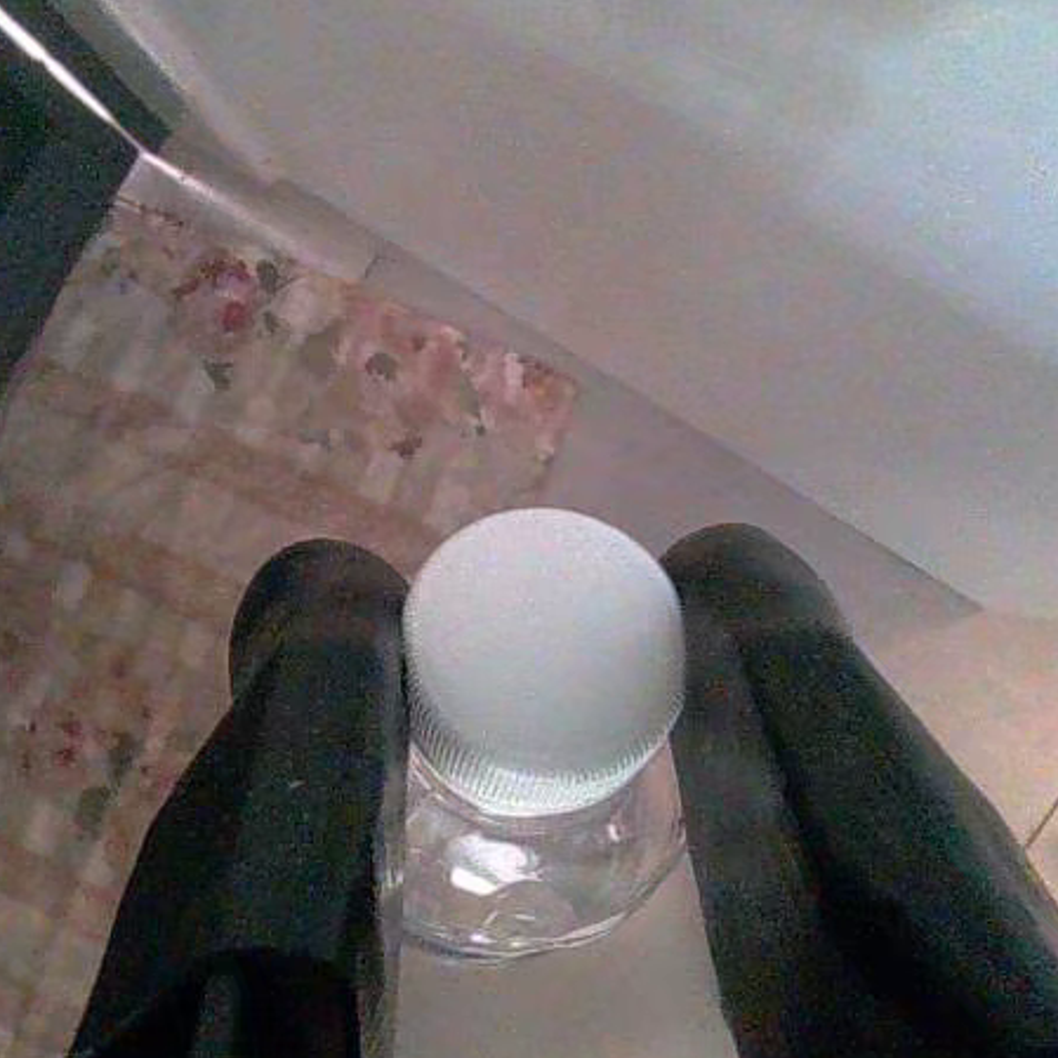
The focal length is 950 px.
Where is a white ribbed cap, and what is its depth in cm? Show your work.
Location: (540, 623)
Endpoints: (532, 509), (558, 812)
Apparent size = √((558 - 532)² + (812 - 509)²) = 304 px
Actual size ≈ 3.0 cm
Distance = focal length · actual size / apparent size = 950 · 3.0 / 304 = 9.4 cm
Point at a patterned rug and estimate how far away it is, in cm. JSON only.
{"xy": [220, 406], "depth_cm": 71.6}
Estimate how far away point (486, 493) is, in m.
0.688
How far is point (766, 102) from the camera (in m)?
0.296
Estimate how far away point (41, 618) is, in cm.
73.5
